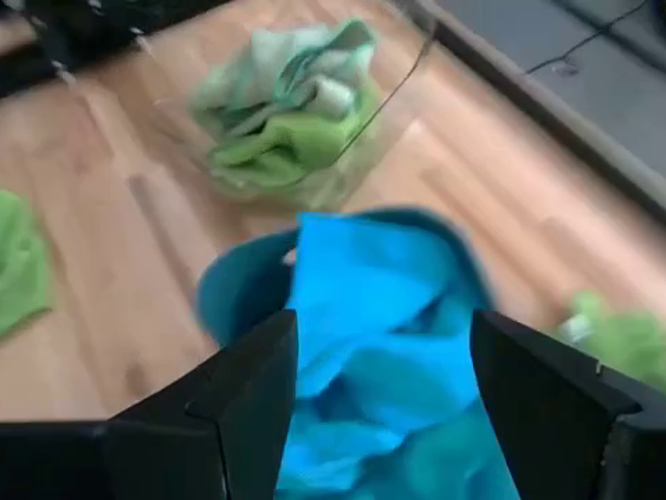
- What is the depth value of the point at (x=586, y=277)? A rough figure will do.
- The distance between the lens and the point at (x=586, y=277) is 40 centimeters.
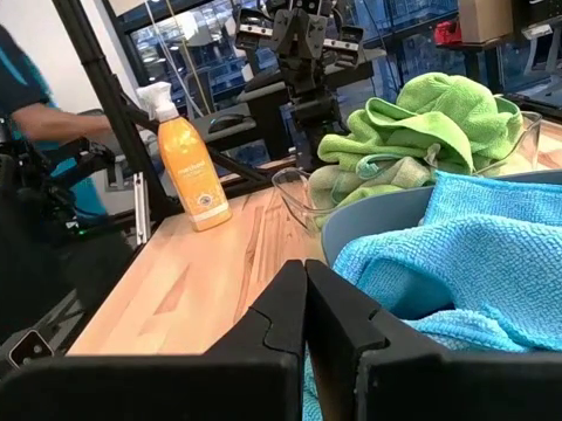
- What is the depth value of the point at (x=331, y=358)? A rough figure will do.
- The distance between the lens and the point at (x=331, y=358) is 8 centimeters.
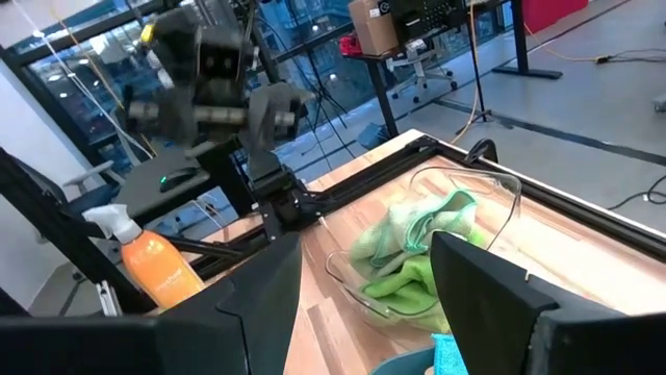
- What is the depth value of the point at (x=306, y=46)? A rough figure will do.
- The distance between the lens and the point at (x=306, y=46) is 351 centimeters.
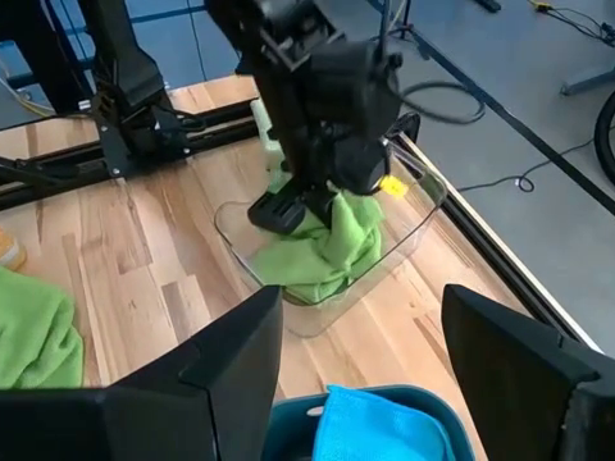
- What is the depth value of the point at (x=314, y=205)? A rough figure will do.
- The distance between the lens and the point at (x=314, y=205) is 44 centimeters.
